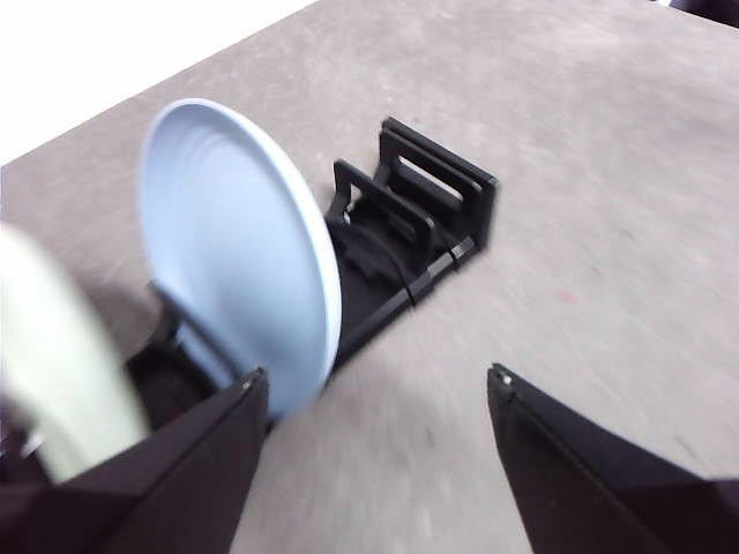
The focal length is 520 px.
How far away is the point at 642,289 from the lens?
1.339ft

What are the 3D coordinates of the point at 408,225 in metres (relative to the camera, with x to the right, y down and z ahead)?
(0.024, -0.042, 0.423)

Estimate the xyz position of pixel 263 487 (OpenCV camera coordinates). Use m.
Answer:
(-0.073, 0.134, 0.336)

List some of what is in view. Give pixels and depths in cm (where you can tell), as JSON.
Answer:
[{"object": "green plate", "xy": [57, 359]}, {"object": "blue plate", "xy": [237, 287], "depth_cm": 34.3}]

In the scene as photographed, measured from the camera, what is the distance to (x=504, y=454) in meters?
0.120

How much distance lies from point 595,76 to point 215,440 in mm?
604

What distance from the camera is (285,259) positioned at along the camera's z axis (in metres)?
0.301

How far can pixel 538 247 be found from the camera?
0.440 meters

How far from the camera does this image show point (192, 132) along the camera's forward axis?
12.54 inches

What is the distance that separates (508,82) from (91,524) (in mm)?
603

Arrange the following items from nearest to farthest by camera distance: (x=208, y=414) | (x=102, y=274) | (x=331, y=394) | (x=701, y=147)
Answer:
(x=208, y=414)
(x=331, y=394)
(x=102, y=274)
(x=701, y=147)

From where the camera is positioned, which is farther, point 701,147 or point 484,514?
point 701,147

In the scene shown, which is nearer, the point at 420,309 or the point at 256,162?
the point at 256,162

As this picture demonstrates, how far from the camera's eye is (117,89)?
1.962 ft

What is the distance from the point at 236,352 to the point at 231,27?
48.9cm

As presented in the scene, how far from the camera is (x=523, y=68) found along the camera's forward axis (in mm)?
597

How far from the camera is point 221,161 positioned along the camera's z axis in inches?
12.54

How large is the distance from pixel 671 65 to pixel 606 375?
0.403 meters
